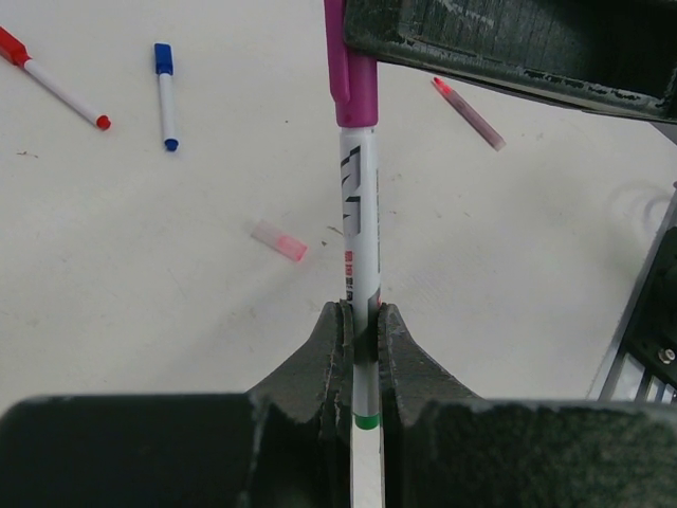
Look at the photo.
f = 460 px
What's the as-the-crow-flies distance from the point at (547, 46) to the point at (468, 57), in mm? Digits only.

21

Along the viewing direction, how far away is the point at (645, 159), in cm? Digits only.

55.6

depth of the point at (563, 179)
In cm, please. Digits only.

48.3

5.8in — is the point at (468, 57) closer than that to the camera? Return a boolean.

True

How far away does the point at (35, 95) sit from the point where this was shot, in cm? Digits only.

34.7

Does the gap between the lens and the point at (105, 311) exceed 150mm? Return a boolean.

True

